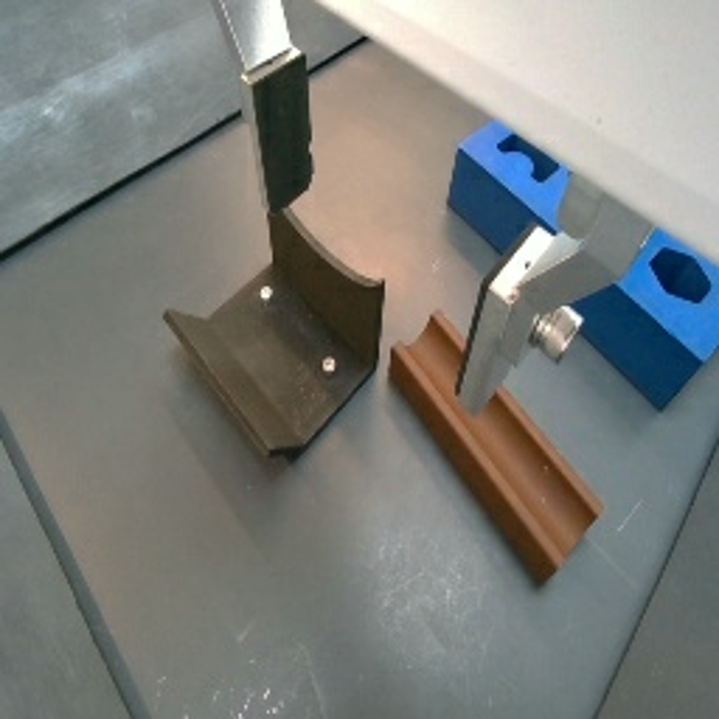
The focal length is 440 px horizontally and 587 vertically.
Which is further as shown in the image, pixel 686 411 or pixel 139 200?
pixel 139 200

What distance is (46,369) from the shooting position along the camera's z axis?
1.100 feet

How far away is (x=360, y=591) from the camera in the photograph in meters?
0.270

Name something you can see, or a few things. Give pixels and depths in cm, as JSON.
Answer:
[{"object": "fixture", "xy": [282, 352], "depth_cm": 34.0}]

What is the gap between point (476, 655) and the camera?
25.5 centimetres

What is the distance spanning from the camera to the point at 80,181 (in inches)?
16.10

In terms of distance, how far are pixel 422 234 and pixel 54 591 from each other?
1.132 feet

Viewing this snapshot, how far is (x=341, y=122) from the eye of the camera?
19.30 inches

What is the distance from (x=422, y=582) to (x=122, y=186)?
0.392 meters

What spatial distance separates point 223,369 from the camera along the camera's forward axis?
0.306 metres

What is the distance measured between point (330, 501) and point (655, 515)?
22.2 cm

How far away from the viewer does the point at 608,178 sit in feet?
0.215

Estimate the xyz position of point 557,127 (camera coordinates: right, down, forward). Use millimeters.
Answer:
(32, -27, 68)

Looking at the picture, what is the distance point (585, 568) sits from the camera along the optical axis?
10.98 inches

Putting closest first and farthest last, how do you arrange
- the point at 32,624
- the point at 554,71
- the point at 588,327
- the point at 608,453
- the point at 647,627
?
the point at 554,71 < the point at 32,624 < the point at 647,627 < the point at 608,453 < the point at 588,327

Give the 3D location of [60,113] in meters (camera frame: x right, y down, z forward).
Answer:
(-0.270, -0.171, 0.402)

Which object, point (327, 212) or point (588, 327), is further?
point (327, 212)

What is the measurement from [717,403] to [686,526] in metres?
0.102
